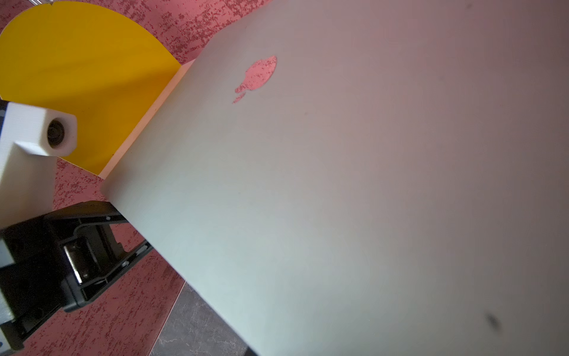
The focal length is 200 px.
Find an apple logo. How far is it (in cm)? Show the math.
Pixel: (259, 72)
Opposite edges: (239, 93), (276, 56)
Size in pixels = sqrt((276 - 239)^2 + (93 - 56)^2) = 52 px
True size: about 3.3 cm
Distance = focal length * true size / size in pixels = 200 * 3.3 / 52 = 12.7 cm
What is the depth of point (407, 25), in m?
0.079
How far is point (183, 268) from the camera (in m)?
0.080
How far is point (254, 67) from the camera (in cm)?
14.1
